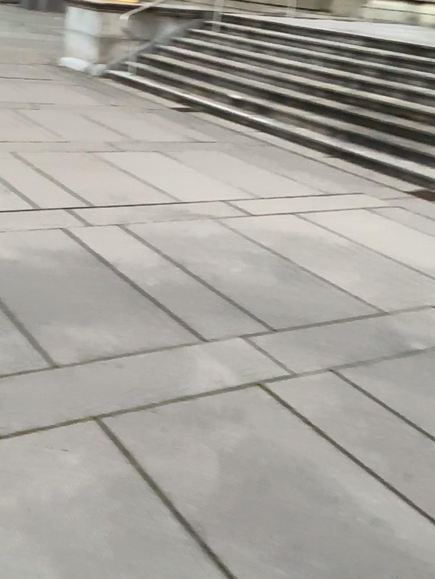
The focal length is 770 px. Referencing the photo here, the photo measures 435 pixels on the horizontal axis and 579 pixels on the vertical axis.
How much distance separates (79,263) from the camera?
4210mm

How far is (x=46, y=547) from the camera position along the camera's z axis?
2133 millimetres

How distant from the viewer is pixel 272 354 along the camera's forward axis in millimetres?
3483

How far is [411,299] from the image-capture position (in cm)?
435

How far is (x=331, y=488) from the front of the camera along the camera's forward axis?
8.48ft

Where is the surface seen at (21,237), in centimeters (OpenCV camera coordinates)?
(-114, -30, 445)

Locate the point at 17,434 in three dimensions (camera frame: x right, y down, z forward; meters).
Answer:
(-0.68, 0.49, 2.62)

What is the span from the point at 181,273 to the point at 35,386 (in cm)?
149

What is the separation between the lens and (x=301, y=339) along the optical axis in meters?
3.67

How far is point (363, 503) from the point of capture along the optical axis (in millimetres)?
2536

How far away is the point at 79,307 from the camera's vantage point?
3677mm

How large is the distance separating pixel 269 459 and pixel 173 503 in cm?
43

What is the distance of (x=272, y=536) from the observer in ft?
7.62

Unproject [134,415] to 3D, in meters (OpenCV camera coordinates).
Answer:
(-0.30, 0.46, 2.84)
